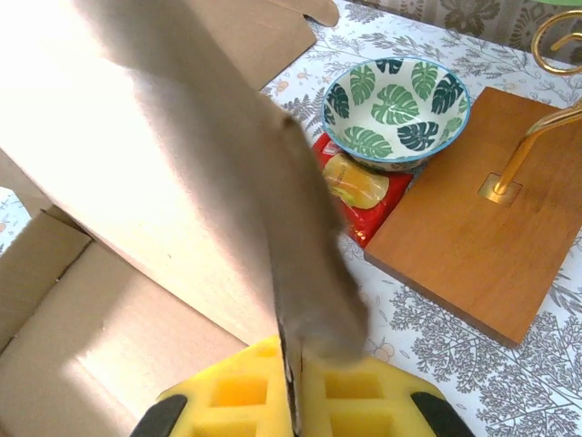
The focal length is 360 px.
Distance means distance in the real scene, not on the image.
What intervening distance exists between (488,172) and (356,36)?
10.06 inches

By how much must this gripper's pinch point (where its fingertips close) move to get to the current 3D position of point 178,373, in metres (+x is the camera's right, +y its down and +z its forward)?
(-0.086, 0.079, 0.167)

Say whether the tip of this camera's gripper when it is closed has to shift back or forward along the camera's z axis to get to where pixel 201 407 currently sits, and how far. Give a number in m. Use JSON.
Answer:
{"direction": "back", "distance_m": 0.034}

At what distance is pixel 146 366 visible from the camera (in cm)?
26.6

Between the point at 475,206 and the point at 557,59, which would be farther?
the point at 557,59

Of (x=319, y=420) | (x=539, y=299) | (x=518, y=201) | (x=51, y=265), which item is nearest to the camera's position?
(x=319, y=420)

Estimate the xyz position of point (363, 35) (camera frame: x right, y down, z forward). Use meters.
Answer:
(0.087, -0.229, 0.442)

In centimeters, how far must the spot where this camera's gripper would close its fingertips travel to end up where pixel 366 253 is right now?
19.8

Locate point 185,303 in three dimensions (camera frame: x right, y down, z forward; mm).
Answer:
(-87, 68, 285)

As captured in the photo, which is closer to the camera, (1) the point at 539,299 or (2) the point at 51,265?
(1) the point at 539,299

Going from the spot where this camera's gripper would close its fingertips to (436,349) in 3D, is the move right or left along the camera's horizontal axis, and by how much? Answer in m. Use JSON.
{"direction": "right", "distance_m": 0.100}

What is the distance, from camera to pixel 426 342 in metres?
0.254

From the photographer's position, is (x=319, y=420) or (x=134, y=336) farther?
(x=134, y=336)

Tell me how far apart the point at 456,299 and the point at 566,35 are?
309 mm

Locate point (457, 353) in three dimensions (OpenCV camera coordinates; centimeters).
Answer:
(11.5, 9.5, 24.6)

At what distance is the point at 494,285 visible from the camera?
24.8 centimetres

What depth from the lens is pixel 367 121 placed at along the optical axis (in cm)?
35.2

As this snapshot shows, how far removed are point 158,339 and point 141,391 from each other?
38 mm

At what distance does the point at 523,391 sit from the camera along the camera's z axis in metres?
0.228

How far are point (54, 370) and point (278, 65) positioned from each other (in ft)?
1.279

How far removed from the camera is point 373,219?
0.955 ft

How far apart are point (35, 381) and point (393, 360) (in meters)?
0.283

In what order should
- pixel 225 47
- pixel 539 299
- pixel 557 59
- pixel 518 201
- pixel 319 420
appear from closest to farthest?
pixel 319 420 < pixel 539 299 < pixel 518 201 < pixel 557 59 < pixel 225 47

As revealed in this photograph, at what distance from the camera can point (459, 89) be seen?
29.7cm

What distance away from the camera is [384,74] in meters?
0.336

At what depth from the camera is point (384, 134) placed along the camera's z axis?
34.3 cm

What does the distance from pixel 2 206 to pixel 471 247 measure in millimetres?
494
